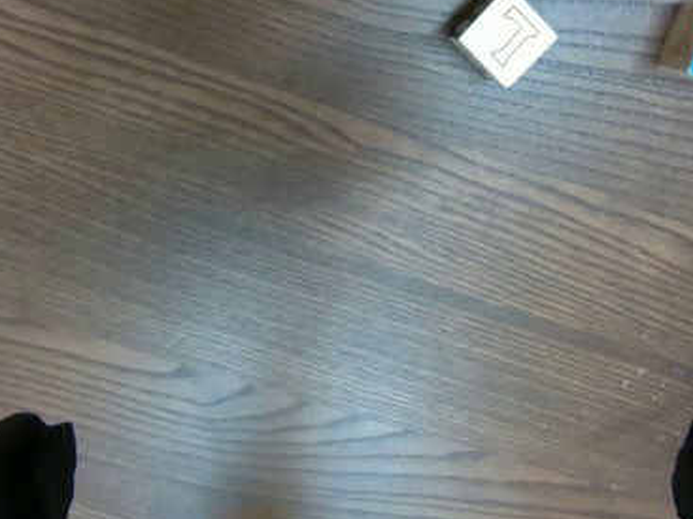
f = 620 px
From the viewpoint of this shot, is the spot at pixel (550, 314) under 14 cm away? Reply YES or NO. NO
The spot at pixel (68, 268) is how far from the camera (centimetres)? About 32.4 cm
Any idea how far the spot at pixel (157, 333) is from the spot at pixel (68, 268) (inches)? About 2.3 in
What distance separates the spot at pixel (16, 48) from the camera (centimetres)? About 28.2 cm
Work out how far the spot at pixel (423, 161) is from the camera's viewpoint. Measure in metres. About 0.300 m
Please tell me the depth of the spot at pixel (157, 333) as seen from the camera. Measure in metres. About 0.338 m
